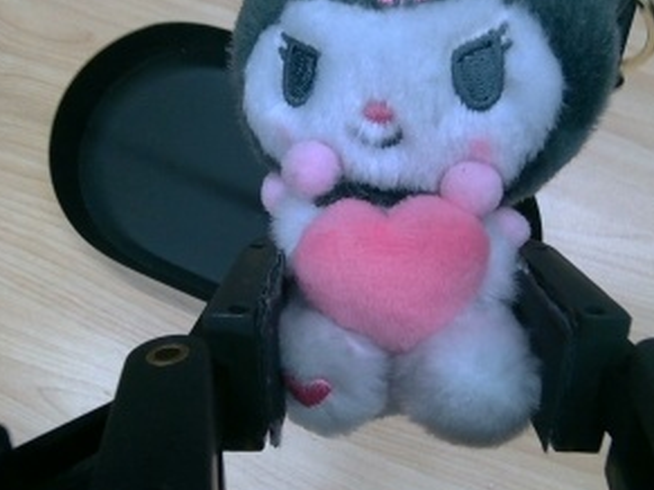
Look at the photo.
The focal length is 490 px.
From the viewpoint of this photo, point column 147, row 129 is 0.323 m away.
Point column 607, row 212 sits 0.290 m from the camera.
Measured from the camera, point column 183, row 210 is 0.313 m away.
Measured in 3D, the distance from point column 389, row 455 to point column 183, row 210 is 0.195 m.
From the camera, point column 389, row 455 is more distant than point column 466, row 376 by 0.208 m.
The camera is separated from point column 625, row 196 by 0.290 m.
The camera sees point column 594, row 228 at a depth of 0.289 m.
